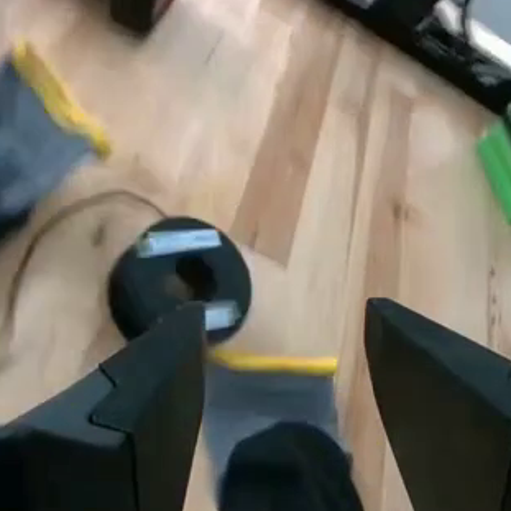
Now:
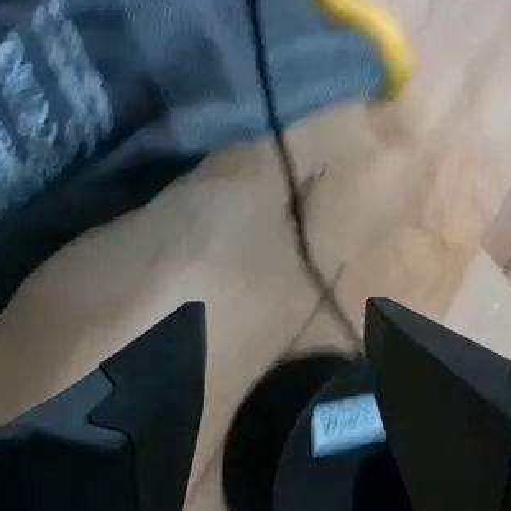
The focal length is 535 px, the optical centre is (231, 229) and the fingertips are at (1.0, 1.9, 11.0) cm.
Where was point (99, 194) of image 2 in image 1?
out of view
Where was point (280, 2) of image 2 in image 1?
[41, 127]
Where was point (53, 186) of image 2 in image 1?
out of view
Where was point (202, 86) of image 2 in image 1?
[12, 176]
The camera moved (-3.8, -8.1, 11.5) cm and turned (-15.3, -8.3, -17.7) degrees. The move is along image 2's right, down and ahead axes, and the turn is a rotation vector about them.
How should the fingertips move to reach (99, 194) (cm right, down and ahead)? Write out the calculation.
Same point in image 1: out of view, so can't triangulate
Depth by eye ~ 13.0 cm
Right of the camera = (x - centre x) * depth / focal length = (99 - 231) * 13.0 / 535 = -3.2 cm
Down from the camera = (y - centre y) * depth / focal length = (194 - 229) * 13.0 / 535 = -0.9 cm
Offset = (right, down, depth) - fingertips = (-3.2, -0.9, 13.0) - (1.0, 1.9, 11.0) = (-4.2, -2.8, 2.0) cm
Would closing now pinch that exact spot? no
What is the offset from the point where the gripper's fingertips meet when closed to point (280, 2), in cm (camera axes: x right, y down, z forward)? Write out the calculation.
Same point in image 1: (41, 127)
Lens distortion: small
Corrected for the turn = (41, 127) rotated by (15.3, 8.3, 17.7) degrees = (174, -71)
Parallax in x = 174 - 280 = -106 px
Pixels from centre = 174 - 231 = -57 px
Depth = (focal length * move right - pixels from centre * move ahead) / parallax = (535 * (-3.8) - (-57) * 11.5) / (-106) = (-2033 - (-655.5)) / (-106) = -1377.5 / (-106) = 13.0 cm
Right of the camera = (x - centre x) * depth / focal length = (280 - 231) * 13.0 / 535 = 1.2 cm
Down from the camera = (y - centre y) * depth / focal length = (2 - 229) * 13.0 / 535 = -5.5 cm
Offset = (right, down, depth) - fingertips = (1.2, -5.5, 13.0) - (1.0, 1.9, 11.0) = (0.2, -7.4, 2.0) cm
Would closing now pinch that exact spot? no
